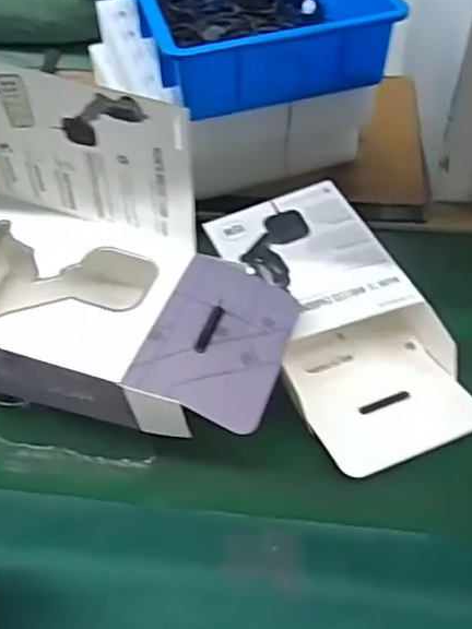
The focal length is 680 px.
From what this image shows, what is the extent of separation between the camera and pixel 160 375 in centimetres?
49.8

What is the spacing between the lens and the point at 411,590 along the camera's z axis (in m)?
0.54

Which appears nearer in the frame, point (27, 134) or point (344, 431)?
point (27, 134)

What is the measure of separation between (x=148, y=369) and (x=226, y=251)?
0.736ft

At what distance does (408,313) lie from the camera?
0.71 metres

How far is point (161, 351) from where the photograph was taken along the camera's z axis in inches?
19.84

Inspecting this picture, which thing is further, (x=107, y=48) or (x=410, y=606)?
(x=107, y=48)

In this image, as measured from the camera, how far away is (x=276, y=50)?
722 mm

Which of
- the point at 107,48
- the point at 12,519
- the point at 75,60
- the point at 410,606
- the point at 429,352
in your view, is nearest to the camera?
the point at 410,606

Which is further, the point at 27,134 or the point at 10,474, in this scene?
the point at 10,474

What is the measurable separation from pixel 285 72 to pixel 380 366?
33.8cm

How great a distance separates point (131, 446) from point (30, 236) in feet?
0.69

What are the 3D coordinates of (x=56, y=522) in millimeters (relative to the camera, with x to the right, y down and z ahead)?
(-163, 189, 611)

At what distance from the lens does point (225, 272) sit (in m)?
0.58

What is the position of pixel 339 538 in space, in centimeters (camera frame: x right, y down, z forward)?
(8.6, 18.7, 56.5)

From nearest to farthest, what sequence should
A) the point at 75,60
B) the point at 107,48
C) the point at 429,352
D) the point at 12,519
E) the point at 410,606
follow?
the point at 410,606 < the point at 12,519 < the point at 429,352 < the point at 107,48 < the point at 75,60

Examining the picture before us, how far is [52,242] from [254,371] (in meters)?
0.21

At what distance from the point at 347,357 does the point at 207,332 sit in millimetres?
220

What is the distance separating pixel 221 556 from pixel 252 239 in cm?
30.9

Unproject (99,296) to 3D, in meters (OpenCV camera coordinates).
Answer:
(-0.128, -0.017, 0.635)

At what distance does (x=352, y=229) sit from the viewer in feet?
2.27

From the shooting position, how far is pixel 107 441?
0.63 meters

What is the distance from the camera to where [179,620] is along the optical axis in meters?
0.56
